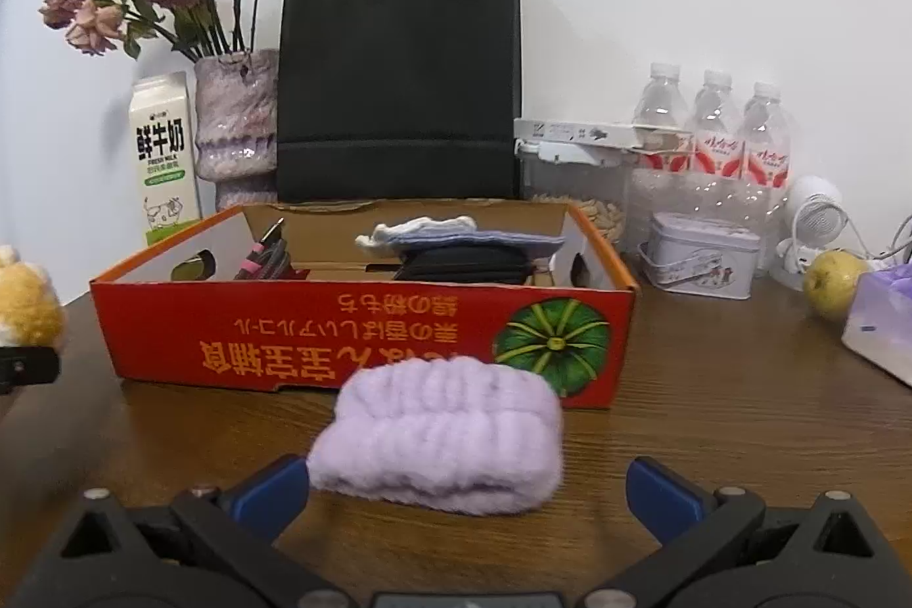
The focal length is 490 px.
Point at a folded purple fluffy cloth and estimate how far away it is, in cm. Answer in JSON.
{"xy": [442, 439], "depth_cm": 17.4}
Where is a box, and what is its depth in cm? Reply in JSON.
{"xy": [363, 344], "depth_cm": 24.7}
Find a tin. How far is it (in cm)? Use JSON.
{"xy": [702, 255], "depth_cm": 41.1}
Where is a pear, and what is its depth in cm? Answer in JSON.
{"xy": [833, 278], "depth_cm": 35.3}
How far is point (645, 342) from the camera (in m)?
0.336
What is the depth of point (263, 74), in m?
0.440
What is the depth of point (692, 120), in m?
0.453
